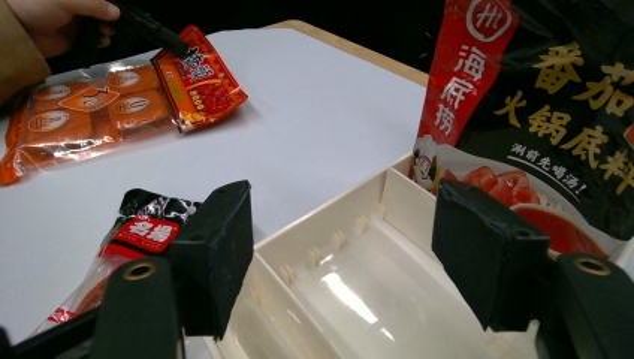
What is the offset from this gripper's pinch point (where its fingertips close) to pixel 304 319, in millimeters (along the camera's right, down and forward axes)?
(-15, 66, 57)

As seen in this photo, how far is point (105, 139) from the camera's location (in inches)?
13.75

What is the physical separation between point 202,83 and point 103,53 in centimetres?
16.0

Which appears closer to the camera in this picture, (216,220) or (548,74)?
(216,220)

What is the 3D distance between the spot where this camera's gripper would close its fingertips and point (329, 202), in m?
0.118

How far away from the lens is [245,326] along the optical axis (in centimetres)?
21.1

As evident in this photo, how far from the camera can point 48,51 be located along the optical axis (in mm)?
403

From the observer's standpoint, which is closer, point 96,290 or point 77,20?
point 96,290

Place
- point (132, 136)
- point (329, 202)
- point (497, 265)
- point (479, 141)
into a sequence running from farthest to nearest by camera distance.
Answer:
point (132, 136) > point (329, 202) > point (479, 141) > point (497, 265)

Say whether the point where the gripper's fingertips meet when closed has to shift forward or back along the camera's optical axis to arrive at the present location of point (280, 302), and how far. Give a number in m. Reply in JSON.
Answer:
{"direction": "forward", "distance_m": 0.074}

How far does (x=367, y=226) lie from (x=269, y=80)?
290 millimetres

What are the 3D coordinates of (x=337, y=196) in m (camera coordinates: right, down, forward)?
(0.015, 0.012, 0.234)

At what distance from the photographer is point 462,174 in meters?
0.216

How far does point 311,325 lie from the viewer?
0.541 feet

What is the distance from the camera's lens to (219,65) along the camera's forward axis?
426 mm

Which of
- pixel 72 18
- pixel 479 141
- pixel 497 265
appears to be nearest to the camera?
pixel 497 265

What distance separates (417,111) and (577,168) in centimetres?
26.7

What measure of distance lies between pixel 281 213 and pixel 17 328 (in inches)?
7.73

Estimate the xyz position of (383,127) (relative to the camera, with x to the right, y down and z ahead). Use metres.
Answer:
(0.080, -0.062, 0.388)

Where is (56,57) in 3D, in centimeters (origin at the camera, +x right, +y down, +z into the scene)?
(-34.2, -16.0, 42.4)

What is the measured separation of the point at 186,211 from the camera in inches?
10.74

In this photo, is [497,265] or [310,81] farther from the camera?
[310,81]

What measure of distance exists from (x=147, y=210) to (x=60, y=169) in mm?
130

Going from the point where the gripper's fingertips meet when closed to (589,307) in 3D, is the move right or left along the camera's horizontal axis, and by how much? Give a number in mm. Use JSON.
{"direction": "right", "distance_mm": 37}

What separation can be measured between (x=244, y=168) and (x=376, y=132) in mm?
157

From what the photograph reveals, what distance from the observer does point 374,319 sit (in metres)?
0.220

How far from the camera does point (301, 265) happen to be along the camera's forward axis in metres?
0.240
